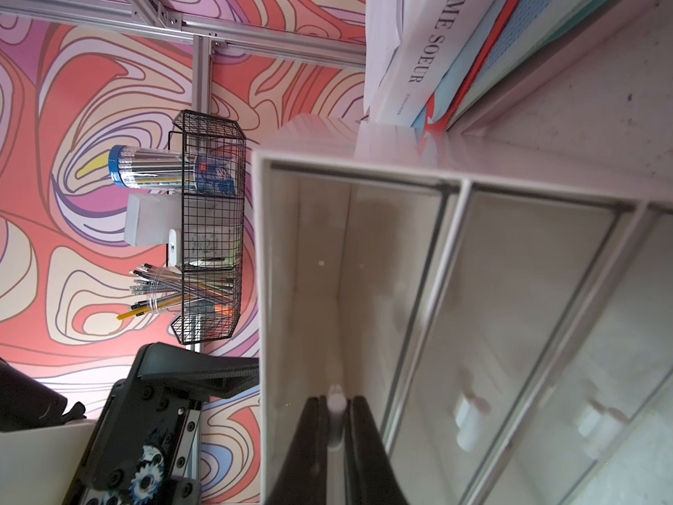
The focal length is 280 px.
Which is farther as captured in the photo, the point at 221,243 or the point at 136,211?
the point at 221,243

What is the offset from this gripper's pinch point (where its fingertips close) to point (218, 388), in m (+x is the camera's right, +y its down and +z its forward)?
(-0.093, 0.046, 0.123)

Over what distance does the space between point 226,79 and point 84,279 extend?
497 mm

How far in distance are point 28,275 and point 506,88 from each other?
0.87 metres

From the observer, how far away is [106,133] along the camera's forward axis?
58.8 centimetres

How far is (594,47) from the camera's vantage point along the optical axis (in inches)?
5.31

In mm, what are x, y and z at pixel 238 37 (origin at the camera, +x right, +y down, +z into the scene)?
(-196, -402, 570)

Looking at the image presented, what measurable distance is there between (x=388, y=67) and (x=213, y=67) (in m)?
0.51

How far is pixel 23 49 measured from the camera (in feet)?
1.82

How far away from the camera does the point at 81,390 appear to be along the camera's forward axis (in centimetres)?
63.5

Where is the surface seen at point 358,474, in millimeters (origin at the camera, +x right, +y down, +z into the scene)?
(5, 47, 64)

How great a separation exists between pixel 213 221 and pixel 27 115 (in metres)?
0.45

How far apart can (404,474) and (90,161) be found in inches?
29.51

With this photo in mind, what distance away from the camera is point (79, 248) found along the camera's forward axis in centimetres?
60.4

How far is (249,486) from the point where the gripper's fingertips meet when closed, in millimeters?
816

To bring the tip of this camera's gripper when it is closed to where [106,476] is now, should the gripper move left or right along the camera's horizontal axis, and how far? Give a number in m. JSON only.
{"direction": "left", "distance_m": 0.136}

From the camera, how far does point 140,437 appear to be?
184 mm

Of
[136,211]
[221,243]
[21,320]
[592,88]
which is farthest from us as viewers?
[21,320]

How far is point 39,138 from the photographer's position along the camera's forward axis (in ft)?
1.88

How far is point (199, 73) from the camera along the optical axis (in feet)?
1.88

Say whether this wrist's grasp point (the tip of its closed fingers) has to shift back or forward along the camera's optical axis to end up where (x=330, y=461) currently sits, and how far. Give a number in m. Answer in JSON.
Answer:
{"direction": "back", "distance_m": 0.018}

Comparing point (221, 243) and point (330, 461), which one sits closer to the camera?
point (330, 461)

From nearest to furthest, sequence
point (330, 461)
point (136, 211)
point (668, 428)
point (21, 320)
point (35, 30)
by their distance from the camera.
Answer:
point (330, 461) → point (668, 428) → point (136, 211) → point (35, 30) → point (21, 320)

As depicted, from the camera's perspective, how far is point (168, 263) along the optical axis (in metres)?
0.60

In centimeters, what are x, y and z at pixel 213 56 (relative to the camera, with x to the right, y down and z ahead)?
(-25.3, -37.8, 58.8)

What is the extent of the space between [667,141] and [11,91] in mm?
917
